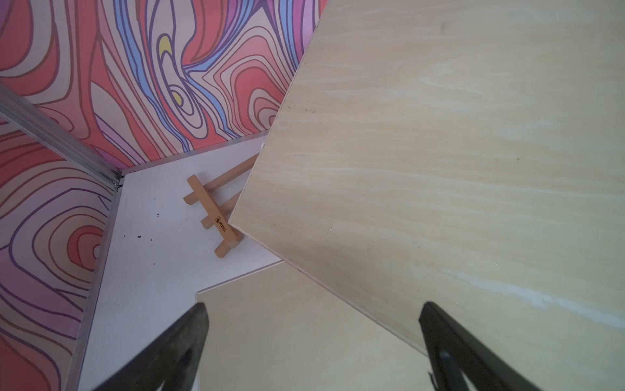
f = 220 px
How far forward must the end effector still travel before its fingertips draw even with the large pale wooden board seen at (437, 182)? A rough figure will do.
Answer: 7 centimetres
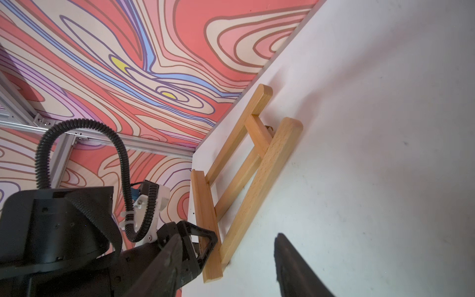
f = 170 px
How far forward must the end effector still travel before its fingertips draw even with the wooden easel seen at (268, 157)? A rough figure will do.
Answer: 11 centimetres
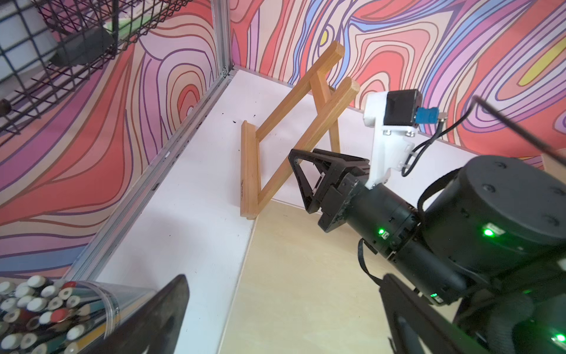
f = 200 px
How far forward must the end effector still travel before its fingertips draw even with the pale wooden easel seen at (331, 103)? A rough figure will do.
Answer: 18 centimetres
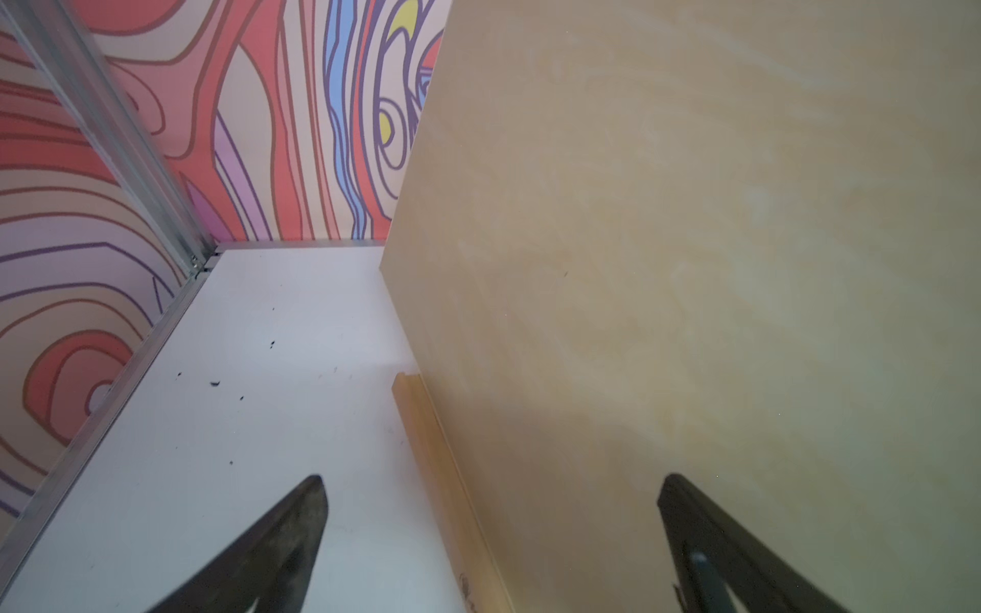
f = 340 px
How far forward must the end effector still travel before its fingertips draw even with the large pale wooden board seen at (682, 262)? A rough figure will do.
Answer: 5 centimetres
